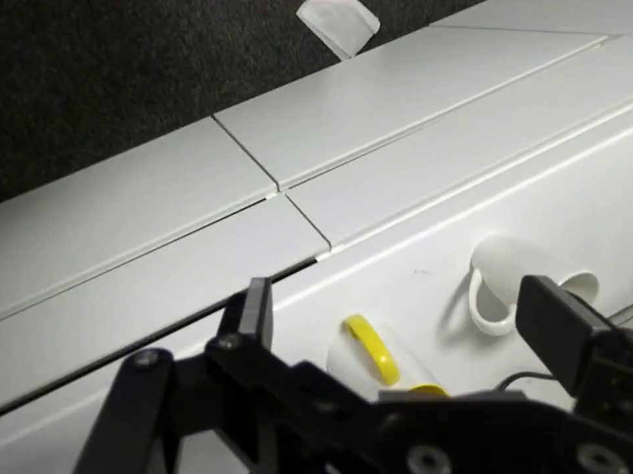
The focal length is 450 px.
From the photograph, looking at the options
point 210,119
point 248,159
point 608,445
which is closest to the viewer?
point 608,445

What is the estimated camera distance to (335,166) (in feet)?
2.109

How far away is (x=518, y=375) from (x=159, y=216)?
1.804 ft

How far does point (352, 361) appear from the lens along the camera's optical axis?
0.429 meters

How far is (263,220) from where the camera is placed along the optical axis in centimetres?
56.4

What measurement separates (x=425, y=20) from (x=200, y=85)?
0.690 meters

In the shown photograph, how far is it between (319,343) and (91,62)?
3.160ft

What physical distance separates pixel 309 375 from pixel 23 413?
0.408m

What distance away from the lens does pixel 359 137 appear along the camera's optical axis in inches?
27.61

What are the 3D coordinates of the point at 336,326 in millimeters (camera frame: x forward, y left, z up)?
(449, -20, -89)

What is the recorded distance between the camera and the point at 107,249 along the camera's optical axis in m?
0.621

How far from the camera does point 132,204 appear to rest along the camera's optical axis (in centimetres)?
73.9

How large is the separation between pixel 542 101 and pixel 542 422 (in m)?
0.638

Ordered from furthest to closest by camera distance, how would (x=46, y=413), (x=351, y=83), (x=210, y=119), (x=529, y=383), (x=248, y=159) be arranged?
(x=210, y=119) → (x=351, y=83) → (x=248, y=159) → (x=529, y=383) → (x=46, y=413)

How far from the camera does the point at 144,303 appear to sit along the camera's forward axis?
1.584 feet

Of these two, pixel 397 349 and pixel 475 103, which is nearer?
pixel 397 349

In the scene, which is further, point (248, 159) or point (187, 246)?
point (248, 159)

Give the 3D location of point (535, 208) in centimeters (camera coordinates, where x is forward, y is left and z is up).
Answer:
(48.7, -23.2, 3.1)

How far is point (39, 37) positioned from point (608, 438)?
1.238 m

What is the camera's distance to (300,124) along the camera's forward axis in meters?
0.831

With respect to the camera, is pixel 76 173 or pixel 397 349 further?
pixel 76 173

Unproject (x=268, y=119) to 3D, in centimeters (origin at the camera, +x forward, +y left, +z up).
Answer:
(91.7, 9.9, 24.0)

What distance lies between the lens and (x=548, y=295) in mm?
143
